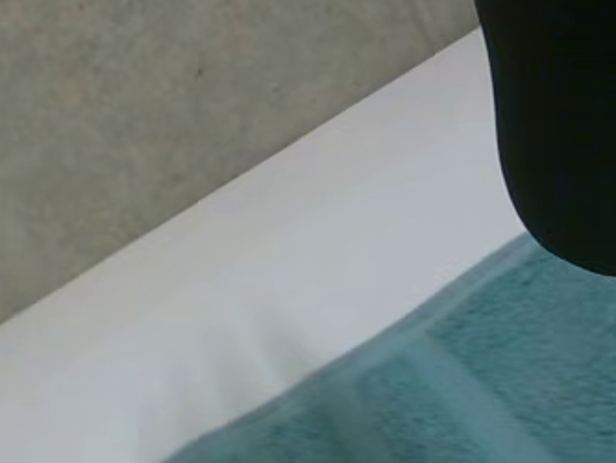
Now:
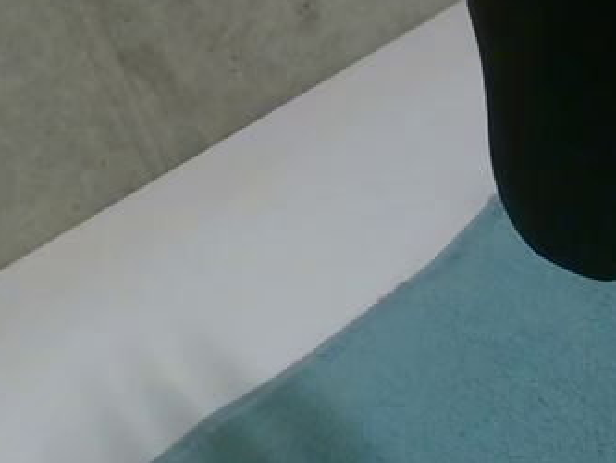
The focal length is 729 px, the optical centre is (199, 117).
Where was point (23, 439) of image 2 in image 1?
[400, 269]
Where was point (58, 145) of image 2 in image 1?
[337, 21]
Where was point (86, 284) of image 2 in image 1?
[401, 144]
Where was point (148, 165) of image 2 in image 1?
[427, 40]
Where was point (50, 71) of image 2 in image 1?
out of view
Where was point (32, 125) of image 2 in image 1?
[312, 1]
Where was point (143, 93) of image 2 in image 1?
out of view
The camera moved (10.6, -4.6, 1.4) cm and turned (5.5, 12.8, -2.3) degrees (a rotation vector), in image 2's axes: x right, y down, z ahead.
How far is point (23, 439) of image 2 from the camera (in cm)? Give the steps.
Match in image 1: (400, 269)
Lens distortion: small
Corrected for the turn = (400, 269) rotated by (-5.5, -12.8, 2.3) degrees = (228, 342)
Disparity in x = 228 − 23 = 205 px
Pixels from centre = 228 − 199 = 29 px
Depth = (focal length × move right − pixels from centre × move ahead) / disparity = (729 × 10.6 − 29 × 1.4) / 205 = (7727.4 − 40.6) / 205 = 7686.8 / 205 = 37.5 cm
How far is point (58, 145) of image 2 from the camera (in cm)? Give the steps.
Match in image 1: (337, 21)
Lens distortion: small
Corrected for the turn = (337, 21) rotated by (-5.5, -12.8, 2.3) degrees = (174, 95)
Disparity in x = 174 − 58 = 116 px
Pixels from centre = 174 − 199 = -25 px
Depth = (focal length × move right − pixels from centre × move ahead) / disparity = (729 × 10.6 − (-25) × 1.4) / 116 = (7727.4 − (-35)) / 116 = 7762.4 / 116 = 66.9 cm
